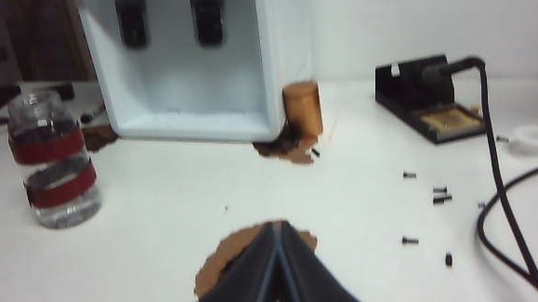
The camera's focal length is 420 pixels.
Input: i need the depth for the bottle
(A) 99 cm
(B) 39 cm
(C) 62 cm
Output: B
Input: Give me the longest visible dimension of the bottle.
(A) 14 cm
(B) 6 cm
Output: A
